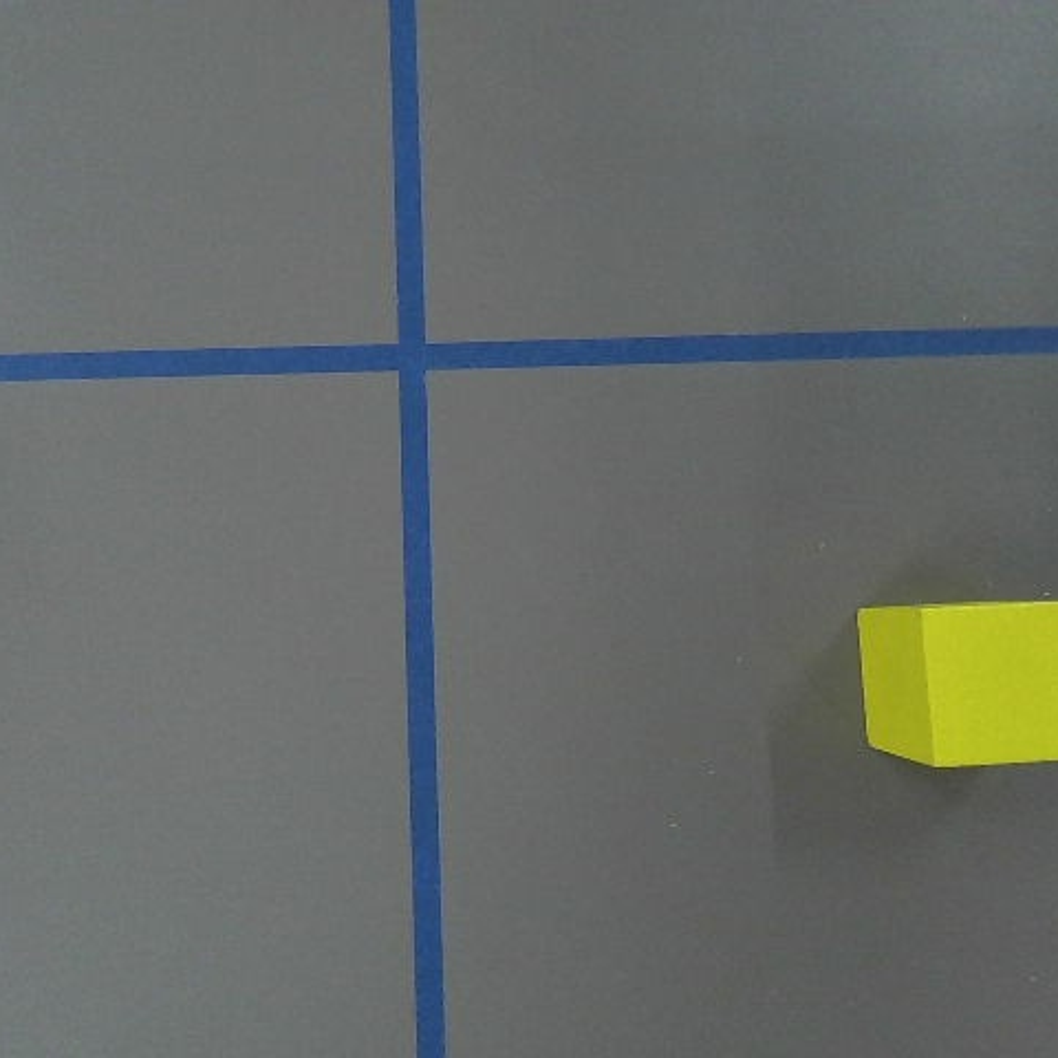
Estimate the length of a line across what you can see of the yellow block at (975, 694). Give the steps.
Actual size ≈ 4.9 cm
Opposite edges: (970, 604), (979, 762)
Apparent size = √((979 − 970)² + (762 − 604)²) = 158 px
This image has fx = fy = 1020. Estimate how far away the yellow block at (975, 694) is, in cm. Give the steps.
Distance from the camera = focal length × actual size ÷ apparent size = 1020 × 4.9 ÷ 158 = 31.6 cm
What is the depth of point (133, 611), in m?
0.369
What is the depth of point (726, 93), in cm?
38.2
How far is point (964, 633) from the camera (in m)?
0.321
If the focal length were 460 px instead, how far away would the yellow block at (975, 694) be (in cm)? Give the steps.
Distance from the camera = focal length × actual size ÷ apparent size = 460 × 4.9 ÷ 158 = 14.3 cm
